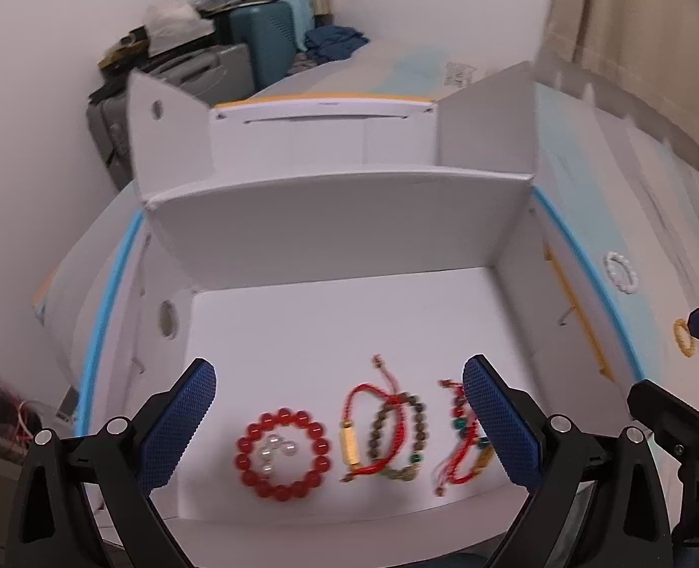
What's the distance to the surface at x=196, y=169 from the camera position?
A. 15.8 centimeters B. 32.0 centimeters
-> B.
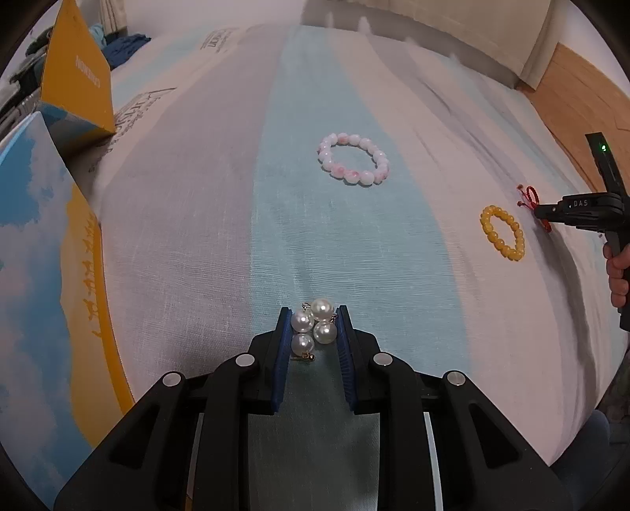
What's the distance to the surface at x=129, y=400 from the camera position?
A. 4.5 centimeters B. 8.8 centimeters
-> B.
